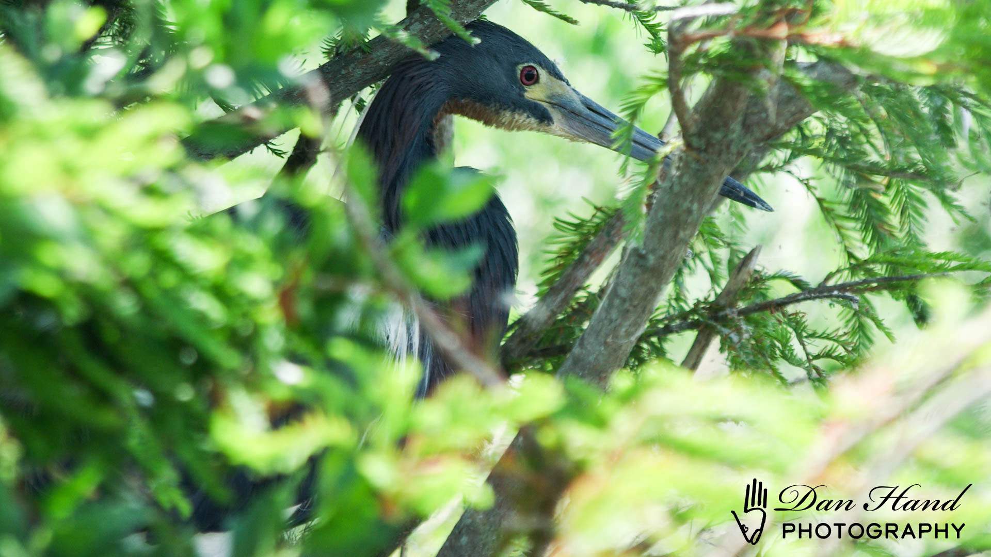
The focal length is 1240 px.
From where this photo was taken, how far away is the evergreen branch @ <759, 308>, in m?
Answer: 0.487
